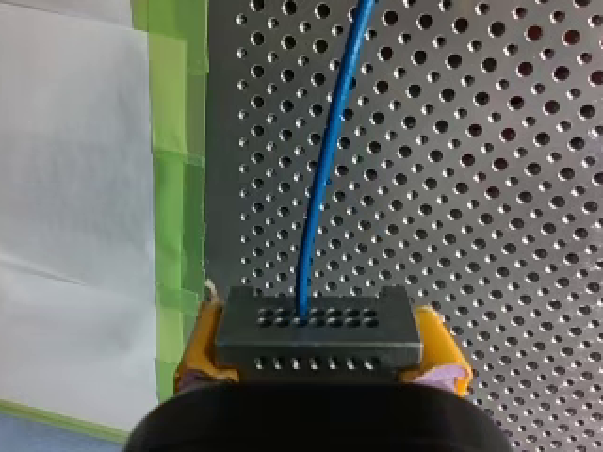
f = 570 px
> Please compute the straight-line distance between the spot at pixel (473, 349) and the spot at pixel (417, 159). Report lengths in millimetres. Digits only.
167
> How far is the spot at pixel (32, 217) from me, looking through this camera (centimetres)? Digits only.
49.8
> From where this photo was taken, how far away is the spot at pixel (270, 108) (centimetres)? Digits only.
37.9
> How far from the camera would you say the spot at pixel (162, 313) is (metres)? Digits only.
0.504
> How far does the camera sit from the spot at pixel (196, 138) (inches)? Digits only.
15.9
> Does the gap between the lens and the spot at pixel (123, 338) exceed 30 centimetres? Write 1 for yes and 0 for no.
1
